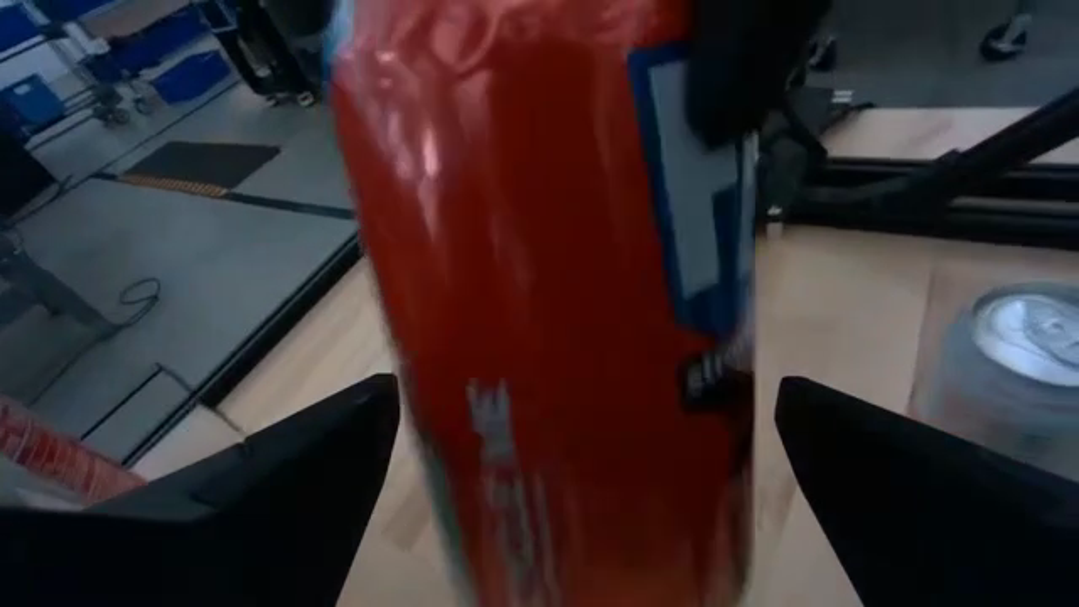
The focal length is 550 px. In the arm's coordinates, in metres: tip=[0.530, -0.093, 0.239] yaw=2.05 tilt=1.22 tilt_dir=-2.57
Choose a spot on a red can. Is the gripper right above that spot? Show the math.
Red can: pixel (525, 253)
Going straight down, the gripper lands at: (593, 403)
Error right in the image ≈ -0.002 m
Error up in the image ≈ -0.012 m, ignoring height (the point only appears above the landing spot because of the viewpoint)
Image right, in the arm's axes = (cos(yaw), sin(yaw)) = (cos(2.05), sin(2.05)) = (-0.461, 0.887)
Image up, in the arm's axes = (-sin(yaw), cos(yaw)) = (-0.887, -0.461)
Move = error right × image right + error up × image up = -0.002 × (-0.461, 0.887) + (-0.012) × (-0.887, -0.461) = (0.012, 0.004) m
New position = tip + move = (0.530, -0.093) + (0.012, 0.004) = (0.542, -0.089) m
Length of the move = √(0.012² + 0.004²) = 0.013 m
Lined up (within 0.02 m)? 0.013 < 0.02, so yes
